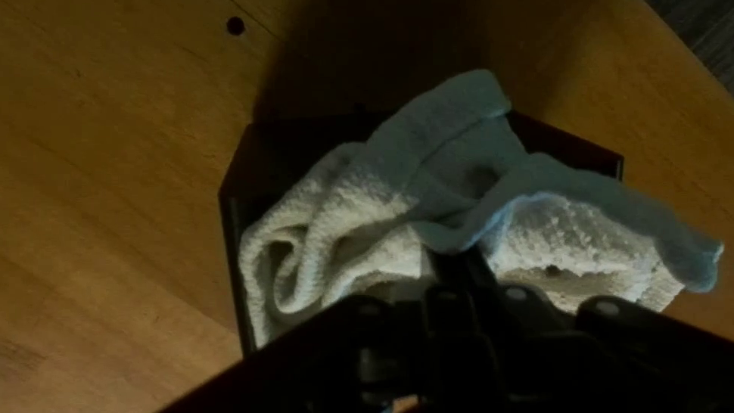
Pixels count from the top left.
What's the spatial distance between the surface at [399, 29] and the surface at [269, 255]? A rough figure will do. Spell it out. one hundred sixty-seven millimetres
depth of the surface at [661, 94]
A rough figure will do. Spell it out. three hundred twenty-one millimetres
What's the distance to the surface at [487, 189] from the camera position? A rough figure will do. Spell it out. one hundred sixty-four millimetres
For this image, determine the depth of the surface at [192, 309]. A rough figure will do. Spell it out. three hundred thirty millimetres
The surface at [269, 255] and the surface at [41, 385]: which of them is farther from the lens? the surface at [41, 385]
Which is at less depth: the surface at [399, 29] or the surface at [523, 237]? the surface at [523, 237]
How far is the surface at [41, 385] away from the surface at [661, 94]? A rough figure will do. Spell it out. four hundred five millimetres
